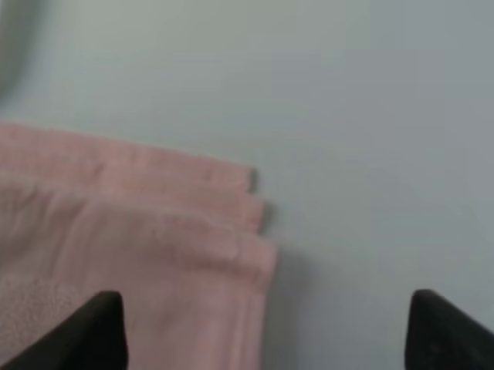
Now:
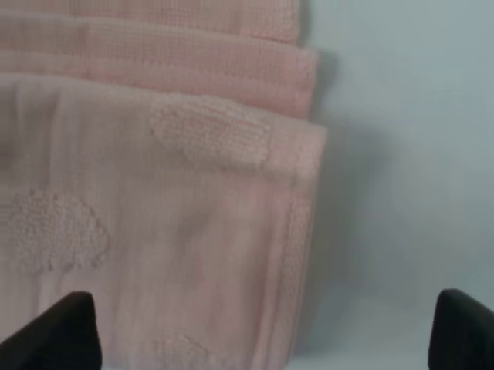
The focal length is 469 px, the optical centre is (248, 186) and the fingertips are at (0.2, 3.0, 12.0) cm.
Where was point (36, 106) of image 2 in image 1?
[64, 210]
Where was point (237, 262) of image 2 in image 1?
[207, 345]
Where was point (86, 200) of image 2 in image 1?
[83, 289]
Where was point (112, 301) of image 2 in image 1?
out of view
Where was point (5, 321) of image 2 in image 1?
out of view
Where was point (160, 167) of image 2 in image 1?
[154, 262]
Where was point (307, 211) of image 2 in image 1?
[262, 304]
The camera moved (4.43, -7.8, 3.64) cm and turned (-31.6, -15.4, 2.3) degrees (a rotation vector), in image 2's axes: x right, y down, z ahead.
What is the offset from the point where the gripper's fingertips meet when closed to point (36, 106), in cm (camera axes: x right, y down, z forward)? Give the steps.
Same point in image 1: (64, 210)
Lens distortion: small
Corrected for the turn = (64, 210) rotated by (31.6, 15.4, -2.3) degrees = (183, -58)
Parallax in y = -58 - 106 = -164 px
Pixels from centre = -58 - 186 = -244 px
Depth = (focal length * move down - pixels from centre * move ahead) / parallax = (469 * (-7.8) - (-244) * 3.64) / (-164) = (-3658.2 - (-888.16)) / (-164) = -2770.04 / (-164) = 16.9 cm
Right of the camera: about -7.5 cm
Down from the camera: about -2.8 cm
Offset = (right, down, depth) - fingertips = (-7.5, -2.8, 16.9) - (0.2, 3.0, 12.0) = (-7.7, -5.8, 4.9) cm
Would closing now pinch that exact spot? no
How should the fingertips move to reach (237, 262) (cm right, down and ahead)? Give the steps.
Same point in image 1: (207, 345)
Lens distortion: small
Corrected for the turn = (207, 345) rotated by (31.6, 15.4, -2.3) degrees = (338, 76)
Parallax in y = 76 - 262 = -186 px
Pixels from centre = 76 - 186 = -110 px
Depth = (focal length * move down - pixels from centre * move ahead) / parallax = (469 * (-7.8) - (-110) * 3.64) / (-186) = (-3658.2 - (-400.4)) / (-186) = -3257.8 / (-186) = 17.5 cm
Right of the camera = (x - centre x) * depth / focal length = (237 - 248) * 17.5 / 469 = -0.4 cm
Down from the camera = (y - centre y) * depth / focal length = (262 - 186) * 17.5 / 469 = 2.8 cm
Offset = (right, down, depth) - fingertips = (-0.4, 2.8, 17.5) - (0.2, 3.0, 12.0) = (-0.6, -0.2, 5.5) cm
Would closing now pinch that exact spot? no
